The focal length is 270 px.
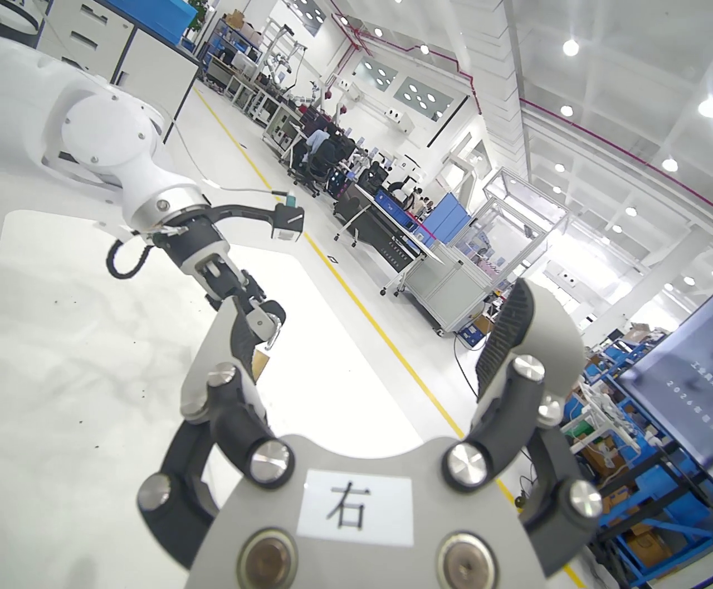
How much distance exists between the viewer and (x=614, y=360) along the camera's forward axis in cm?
432.5

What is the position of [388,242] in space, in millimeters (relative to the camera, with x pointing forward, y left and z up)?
(3522, -385, 506)

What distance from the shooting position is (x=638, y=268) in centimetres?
497.5

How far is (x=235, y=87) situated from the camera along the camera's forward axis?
5.30 metres

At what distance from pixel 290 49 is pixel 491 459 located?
25.584 ft

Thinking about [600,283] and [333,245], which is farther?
[600,283]

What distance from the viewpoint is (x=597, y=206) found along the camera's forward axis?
208.61 inches

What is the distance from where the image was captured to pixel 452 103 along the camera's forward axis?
5.95 meters

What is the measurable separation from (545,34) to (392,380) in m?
5.05

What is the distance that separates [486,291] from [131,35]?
12.028ft

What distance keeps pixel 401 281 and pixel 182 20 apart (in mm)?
3118

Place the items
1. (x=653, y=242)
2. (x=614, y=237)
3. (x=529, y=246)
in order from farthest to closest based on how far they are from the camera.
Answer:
(x=614, y=237)
(x=653, y=242)
(x=529, y=246)

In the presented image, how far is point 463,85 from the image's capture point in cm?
562.6

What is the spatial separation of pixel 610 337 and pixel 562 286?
52.74 inches

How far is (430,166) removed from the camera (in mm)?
6384

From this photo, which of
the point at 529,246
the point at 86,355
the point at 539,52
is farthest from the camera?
the point at 539,52

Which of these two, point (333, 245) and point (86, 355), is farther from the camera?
point (333, 245)

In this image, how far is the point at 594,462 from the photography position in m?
2.18

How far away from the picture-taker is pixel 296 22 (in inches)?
221.87

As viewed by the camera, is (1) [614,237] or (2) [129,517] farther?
(1) [614,237]

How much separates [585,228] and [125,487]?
755.5 centimetres

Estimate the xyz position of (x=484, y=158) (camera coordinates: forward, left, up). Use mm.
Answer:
(6369, -3043, 2975)

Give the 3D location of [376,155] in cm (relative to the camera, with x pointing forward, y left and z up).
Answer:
(525.5, -34.3, 249.2)
